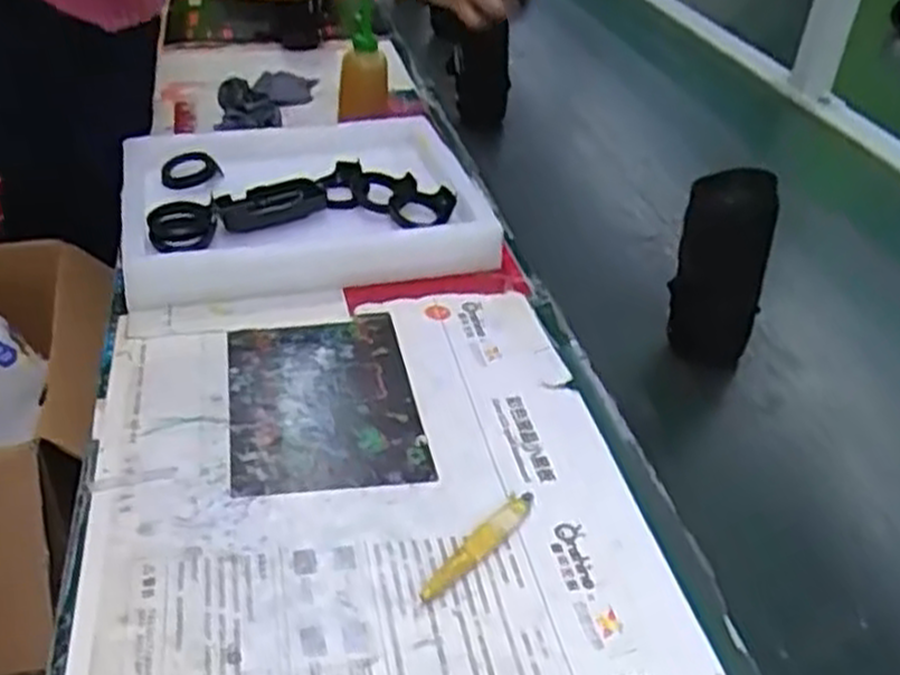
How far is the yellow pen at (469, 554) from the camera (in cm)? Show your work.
Edge pixels: (420, 599), (532, 494)
Actual size parallel to the image plane ≈ 9.8 cm
Size in pixels = √((532 − 420)² + (599 − 494)²) = 154 px
Focal length ≈ 890 px
Distance = focal length × actual size ÷ size in pixels = 890 × 9.8 ÷ 154 = 56.6 cm
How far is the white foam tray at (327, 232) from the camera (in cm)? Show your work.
Edge pixels: (121, 235), (486, 196)
Actual size parallel to the image plane ≈ 38.1 cm
Size in pixels = √((486 − 121)² + (235 − 196)²) = 367 px
Distance = focal length × actual size ÷ size in pixels = 890 × 38.1 ÷ 367 = 92.4 cm
